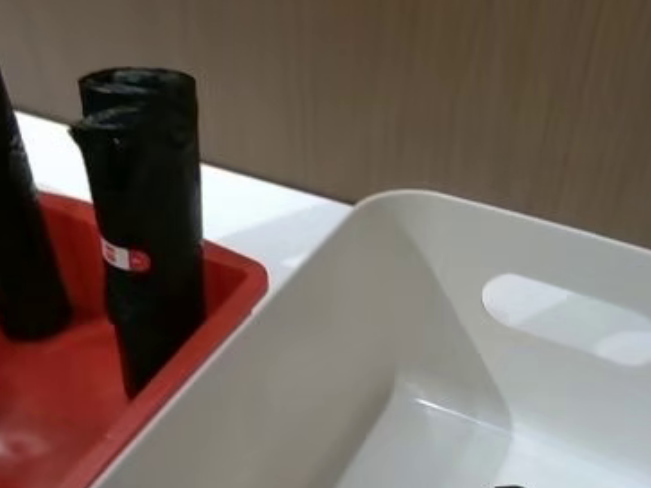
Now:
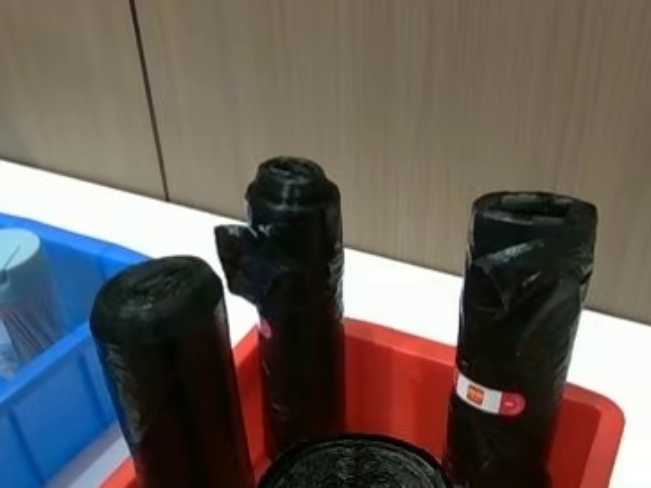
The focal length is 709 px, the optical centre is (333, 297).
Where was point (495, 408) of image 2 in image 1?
[126, 264]
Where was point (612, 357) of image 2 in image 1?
hidden
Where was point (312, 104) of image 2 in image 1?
[93, 6]
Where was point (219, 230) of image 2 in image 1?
out of view
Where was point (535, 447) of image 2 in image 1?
[174, 303]
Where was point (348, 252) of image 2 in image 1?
hidden
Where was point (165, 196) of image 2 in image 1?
out of view
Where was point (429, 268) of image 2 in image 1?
[216, 169]
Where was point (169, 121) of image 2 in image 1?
out of view
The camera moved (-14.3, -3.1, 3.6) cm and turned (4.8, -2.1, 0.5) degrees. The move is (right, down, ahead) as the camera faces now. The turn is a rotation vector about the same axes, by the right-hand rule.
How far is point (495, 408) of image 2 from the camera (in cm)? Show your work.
In image 1: (126, 264)
Lens distortion: small
With the camera's turn undone = (126, 264) rotated by (-4.8, 2.1, -0.5) degrees = (154, 325)
Disparity in x = 154 - 495 = -341 px
Pixels from centre = 154 - 333 = -179 px
Depth = (focal length * move right - pixels from centre * move ahead) / disparity = (709 * (-14.3) - (-179) * 3.6) / (-341) = (-10138.7 - (-644.4)) / (-341) = -9494.3 / (-341) = 27.8 cm
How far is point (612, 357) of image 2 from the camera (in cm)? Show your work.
In image 1: hidden, so can't triangulate
Depth ≈ 44.1 cm
